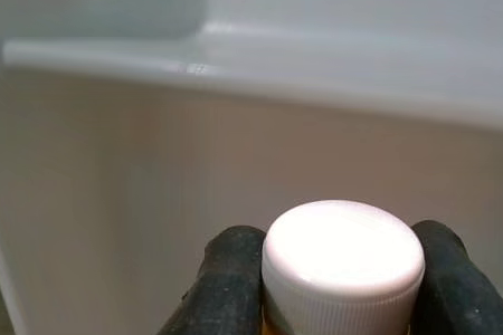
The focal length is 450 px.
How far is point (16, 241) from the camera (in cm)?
21.6
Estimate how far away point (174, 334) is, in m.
0.062
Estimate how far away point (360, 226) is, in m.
0.082
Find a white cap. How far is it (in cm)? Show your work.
Position in the image: (343, 264)
Edges: (262, 264), (414, 302)
Span in the image = √((414 − 262)² + (302 − 264)²) = 157 px
Actual span ≈ 2.6 cm
Depth = focal length × actual span ÷ span in the image = 450 × 2.6 ÷ 157 = 7.5 cm
